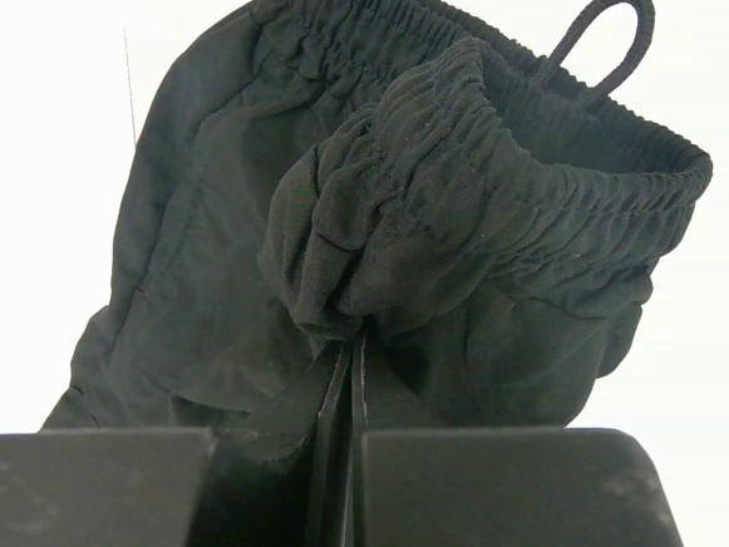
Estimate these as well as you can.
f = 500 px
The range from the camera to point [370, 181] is 12.3 cm.
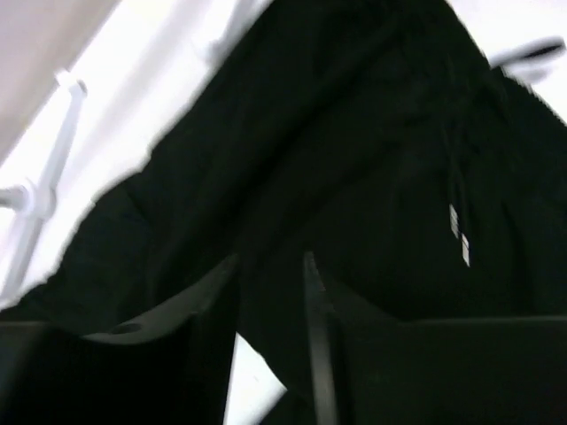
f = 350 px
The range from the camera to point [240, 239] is 32.0 cm.
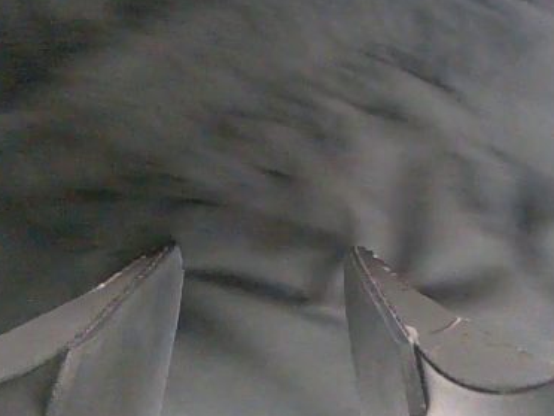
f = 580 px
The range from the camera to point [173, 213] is 15.6 cm.
